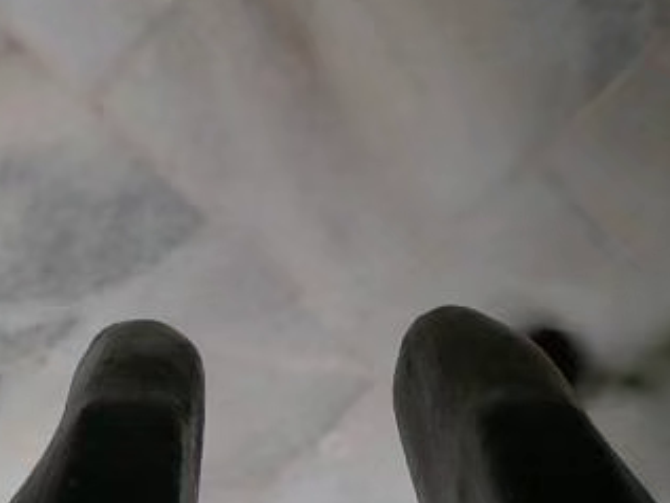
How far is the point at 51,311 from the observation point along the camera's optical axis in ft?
2.274

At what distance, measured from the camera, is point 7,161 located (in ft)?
2.295

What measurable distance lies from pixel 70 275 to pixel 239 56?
0.225 meters

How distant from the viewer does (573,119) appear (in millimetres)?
658

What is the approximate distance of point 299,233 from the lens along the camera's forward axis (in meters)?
0.674

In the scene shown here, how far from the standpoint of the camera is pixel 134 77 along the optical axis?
2.262 ft

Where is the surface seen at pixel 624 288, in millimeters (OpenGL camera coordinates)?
(210, -28, -651)

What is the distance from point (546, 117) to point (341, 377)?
0.247 meters

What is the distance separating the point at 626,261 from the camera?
651 millimetres

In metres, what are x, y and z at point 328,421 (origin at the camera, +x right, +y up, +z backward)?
(-0.006, -0.133, -0.668)

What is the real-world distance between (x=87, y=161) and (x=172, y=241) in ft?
0.321

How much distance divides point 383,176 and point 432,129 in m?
0.050

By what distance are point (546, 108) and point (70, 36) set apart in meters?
0.380

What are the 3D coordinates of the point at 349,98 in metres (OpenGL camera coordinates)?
(0.009, 0.117, -0.673)

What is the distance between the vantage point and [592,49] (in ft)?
2.158

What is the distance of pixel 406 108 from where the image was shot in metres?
0.669

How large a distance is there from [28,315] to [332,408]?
0.265 metres

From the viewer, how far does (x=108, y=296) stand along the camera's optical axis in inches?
27.09
